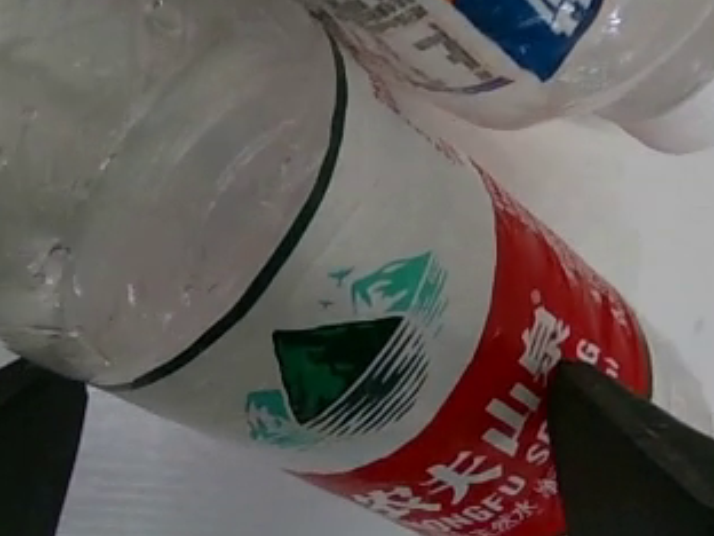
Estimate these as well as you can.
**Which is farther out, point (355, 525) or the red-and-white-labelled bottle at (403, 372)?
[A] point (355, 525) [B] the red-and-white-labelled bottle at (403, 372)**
A

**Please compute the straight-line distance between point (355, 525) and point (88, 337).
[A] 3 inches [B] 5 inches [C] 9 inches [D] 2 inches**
B

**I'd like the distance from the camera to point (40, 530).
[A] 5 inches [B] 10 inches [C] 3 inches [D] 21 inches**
A

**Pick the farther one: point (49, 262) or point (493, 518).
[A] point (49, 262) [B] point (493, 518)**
B

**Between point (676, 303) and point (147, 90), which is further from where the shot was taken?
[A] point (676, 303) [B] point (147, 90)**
A

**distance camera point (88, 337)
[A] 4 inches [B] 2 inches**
A

